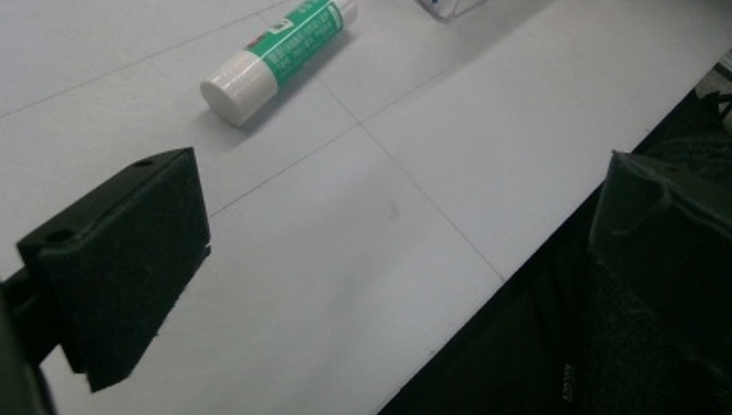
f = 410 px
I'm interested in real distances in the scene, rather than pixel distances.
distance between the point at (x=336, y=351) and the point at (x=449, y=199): 9 cm.
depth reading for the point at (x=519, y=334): 25 cm.
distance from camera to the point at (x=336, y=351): 17 cm.
